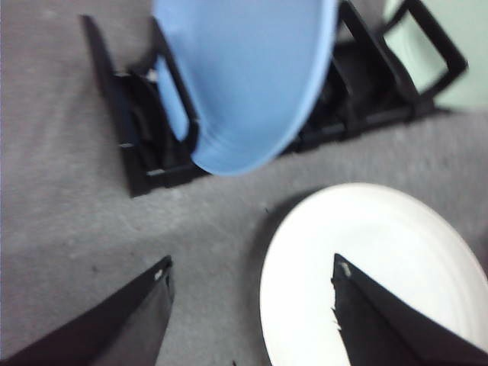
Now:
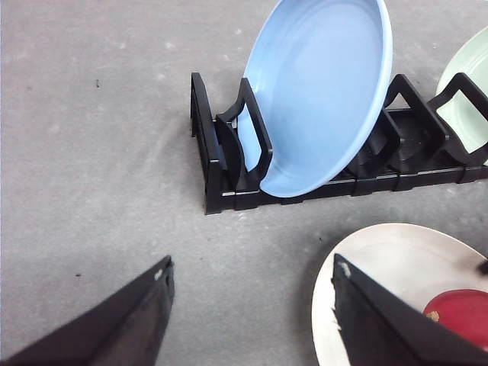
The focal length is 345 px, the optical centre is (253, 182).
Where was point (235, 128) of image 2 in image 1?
[153, 83]
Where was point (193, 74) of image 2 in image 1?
[84, 18]
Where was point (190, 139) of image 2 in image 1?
[99, 100]
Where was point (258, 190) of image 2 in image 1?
[191, 164]
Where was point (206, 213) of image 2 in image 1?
[132, 195]
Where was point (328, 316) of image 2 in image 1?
[278, 298]
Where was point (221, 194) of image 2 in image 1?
[146, 174]
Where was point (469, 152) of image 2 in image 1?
[419, 91]
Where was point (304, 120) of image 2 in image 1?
[237, 76]
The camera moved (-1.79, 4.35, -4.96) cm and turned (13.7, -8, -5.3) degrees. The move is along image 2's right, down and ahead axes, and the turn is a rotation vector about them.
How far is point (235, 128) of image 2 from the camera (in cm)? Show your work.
Same point in image 1: (153, 83)
Lens distortion: small
Without the rotation = (153, 83) rotated by (-13.7, 8, 5.3) degrees = (212, 164)
Parallax in y = 164 - 128 = 36 px
Pixels from centre = 164 - 182 = -18 px
Depth = (focal length · move down - pixels from centre · move ahead) / parallax = (345 · 4.35 - (-18) · (-4.96)) / 36 = (1500.75 - 89.28) / 36 = 1411.47 / 36 = 39.2 cm
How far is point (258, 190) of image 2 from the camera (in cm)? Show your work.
Same point in image 1: (191, 164)
Lens distortion: small
Without the rotation = (191, 164) rotated by (-13.7, 8, 5.3) degrees = (238, 243)
Parallax in y = 243 - 190 = 53 px
Pixels from centre = 243 - 182 = 61 px
Depth = (focal length · move down - pixels from centre · move ahead) / parallax = (345 · 4.35 - 61 · (-4.96)) / 53 = (1500.75 - (-302.56)) / 53 = 1803.31 / 53 = 34.0 cm
